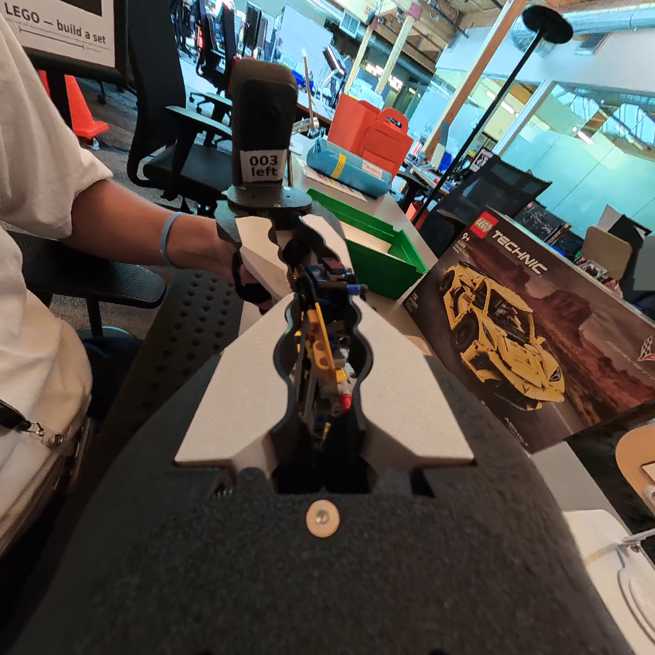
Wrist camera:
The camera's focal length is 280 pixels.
Q1. From where this photo was taken, how far away is the assembly at (321, 355) in cm? Number only.
A1. 13.0

Q2. Estimate the real-world distance between the assembly at (321, 355) and the green bin at (383, 262). Give it in cm. Number only.
A2. 50.2

Q3. Determine whether the point at (481, 426) is located at a distance greater than 10 cm from the camera. Write 1 for yes and 0 for no.
A3. 0

Q4. Please tell me the depth of the point at (40, 147) as seen from the camera. Give it in cm. Number only.
A4. 26.7

Q5. In this picture, how far from the camera is the point at (340, 325) in cm? Number only.
A5. 14.3

Q6. Kindly provide the distance between the point at (481, 426) and the point at (575, 193). Give it in cm. Number only.
A6. 547.3

Q7. From the camera, how far is the green bin at (383, 262) in cm? Number only.
A7. 59.2

Q8. Which has more distance from the camera: the point at (362, 306) or the point at (69, 61)?
A8. point at (69, 61)

